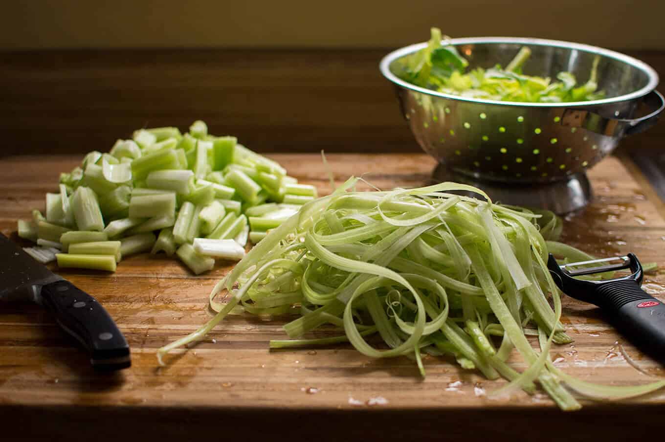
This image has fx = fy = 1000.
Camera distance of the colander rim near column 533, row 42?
It's 0.975 meters away.
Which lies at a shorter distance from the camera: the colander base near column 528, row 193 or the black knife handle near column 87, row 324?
That's the black knife handle.
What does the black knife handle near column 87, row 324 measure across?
Looks like 0.027 meters.
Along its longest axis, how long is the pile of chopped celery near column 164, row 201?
I'd guess 0.249 meters.
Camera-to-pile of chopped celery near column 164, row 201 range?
About 0.822 meters.
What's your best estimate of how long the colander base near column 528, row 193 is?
It comes to about 0.142 meters.
